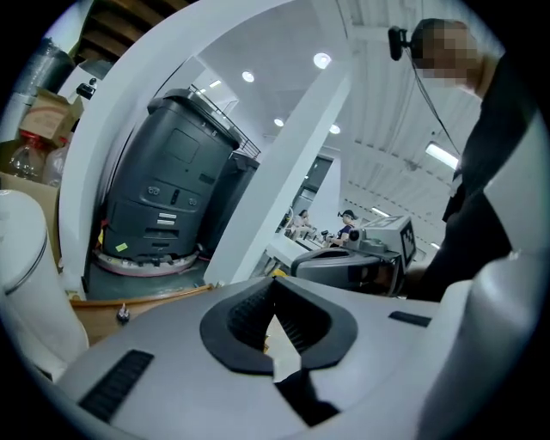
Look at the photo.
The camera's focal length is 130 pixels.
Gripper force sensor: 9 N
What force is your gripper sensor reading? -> 9 N
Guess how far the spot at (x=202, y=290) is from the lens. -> Somewhere near 376 millimetres.
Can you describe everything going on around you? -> I'm looking through a round, wide-angle view of a bright indoor space with white beams and ceiling lights, with my gripper's grey body and black jaws in the foreground. Large dark machines stand behind a white frame on the left, next to some plastic bottles and a cardboard box. A person in dark clothes with a device on their head is on the right, and a few more people are in the background.
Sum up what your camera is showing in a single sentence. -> It's a fisheye view past my gripper of a white-walled indoor space with large dark machines on the left and a person wearing a head-mounted device on the right.
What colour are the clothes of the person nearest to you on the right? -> They're black.
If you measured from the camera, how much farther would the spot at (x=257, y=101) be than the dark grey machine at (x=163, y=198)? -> Approximately 3741 millimetres.
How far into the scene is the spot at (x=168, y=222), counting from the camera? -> 602 millimetres.
